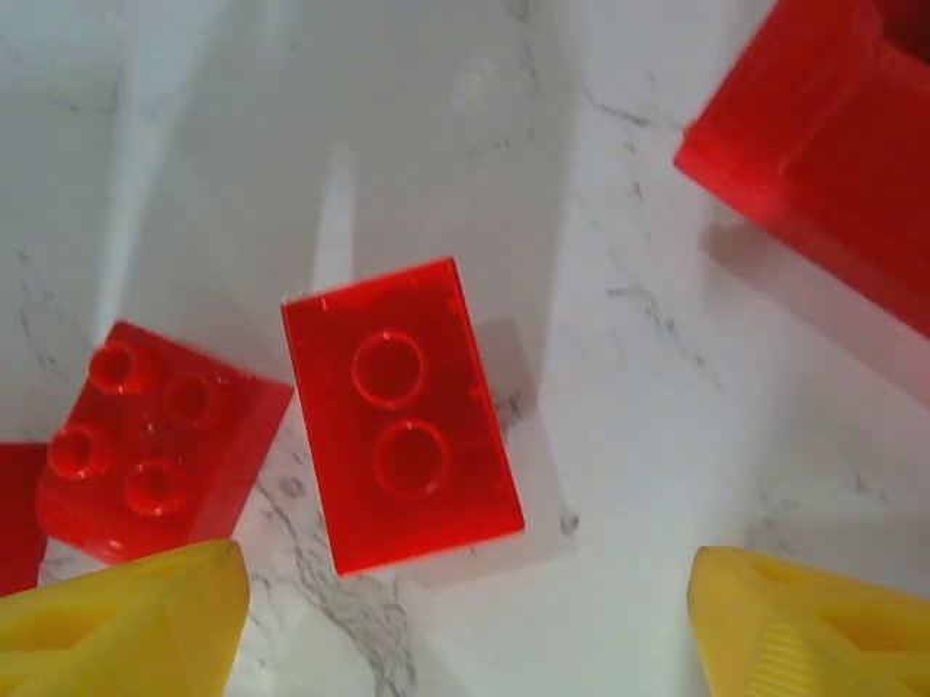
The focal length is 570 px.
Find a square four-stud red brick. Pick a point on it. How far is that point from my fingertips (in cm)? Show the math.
Where the fingertips would meet: pixel (468, 573), depth ≈ 9.3 cm
Square four-stud red brick: pixel (153, 443), depth ≈ 10.1 cm
Forward = object depth − fingertip depth = 10.1 − 9.3 = 0.8 cm
Right of the fingertips ≈ -5.6 cm
Down from the fingertips ≈ -2.0 cm
Straight-line distance = √(forward² + right² + down²) = √(0.8² + (-5.6)² + (-2.0)²) = 6.0 cm
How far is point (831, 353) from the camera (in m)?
0.11
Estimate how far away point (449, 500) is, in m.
0.09
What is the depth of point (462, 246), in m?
0.12
